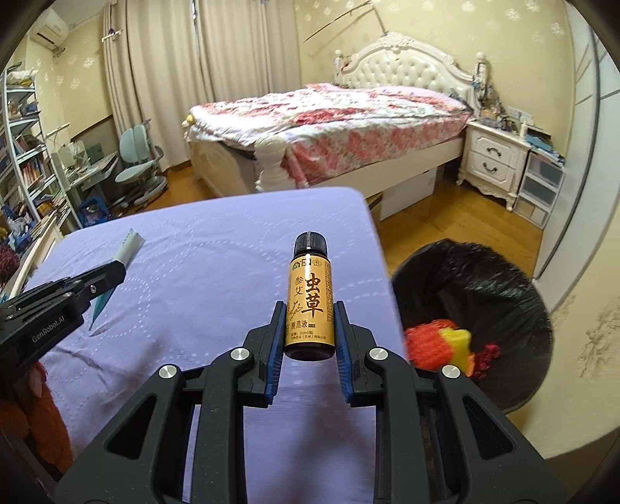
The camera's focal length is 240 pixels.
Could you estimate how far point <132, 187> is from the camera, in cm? roughly 210.2 centimetres
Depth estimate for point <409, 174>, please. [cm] roughly 122.2 centimetres
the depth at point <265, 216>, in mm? roughly 311 millimetres
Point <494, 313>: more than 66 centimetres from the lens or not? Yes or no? no
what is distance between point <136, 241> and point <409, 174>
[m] roughly 1.339 metres
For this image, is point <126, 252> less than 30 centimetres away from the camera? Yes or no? yes
